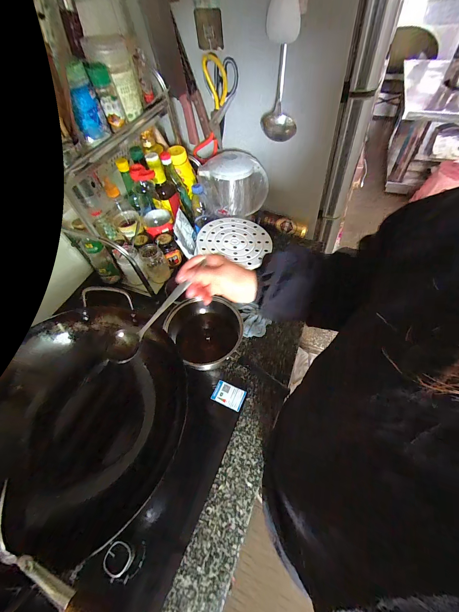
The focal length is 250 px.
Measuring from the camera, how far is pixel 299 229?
87.6 cm

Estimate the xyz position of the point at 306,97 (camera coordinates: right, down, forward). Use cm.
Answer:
(25.8, -69.7, 82.4)

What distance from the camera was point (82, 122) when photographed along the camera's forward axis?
0.497 m

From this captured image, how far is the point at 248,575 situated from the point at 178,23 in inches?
73.97

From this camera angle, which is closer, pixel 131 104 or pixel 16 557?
pixel 16 557

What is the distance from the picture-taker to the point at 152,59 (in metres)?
0.640

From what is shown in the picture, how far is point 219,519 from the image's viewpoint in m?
0.448

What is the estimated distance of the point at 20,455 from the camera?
36.7cm

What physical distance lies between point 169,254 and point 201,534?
0.636 metres

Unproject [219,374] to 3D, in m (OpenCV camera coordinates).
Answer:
(-0.025, 0.165, 0.598)

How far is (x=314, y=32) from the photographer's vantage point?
592 millimetres

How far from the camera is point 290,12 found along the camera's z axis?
0.537m

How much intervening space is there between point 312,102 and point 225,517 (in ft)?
3.933

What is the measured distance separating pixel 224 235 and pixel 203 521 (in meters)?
0.656

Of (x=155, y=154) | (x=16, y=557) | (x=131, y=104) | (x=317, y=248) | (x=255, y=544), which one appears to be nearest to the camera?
(x=16, y=557)

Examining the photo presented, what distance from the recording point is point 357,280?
0.364m

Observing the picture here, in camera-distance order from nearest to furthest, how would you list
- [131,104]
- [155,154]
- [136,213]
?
[131,104], [155,154], [136,213]

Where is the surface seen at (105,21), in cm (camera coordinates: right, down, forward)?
(-28.7, -65.8, 57.1)

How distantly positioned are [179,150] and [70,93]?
306 mm

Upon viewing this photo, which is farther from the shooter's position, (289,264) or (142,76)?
(142,76)

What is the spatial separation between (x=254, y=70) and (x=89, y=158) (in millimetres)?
581

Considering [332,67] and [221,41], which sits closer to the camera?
[221,41]

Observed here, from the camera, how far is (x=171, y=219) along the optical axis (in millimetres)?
738
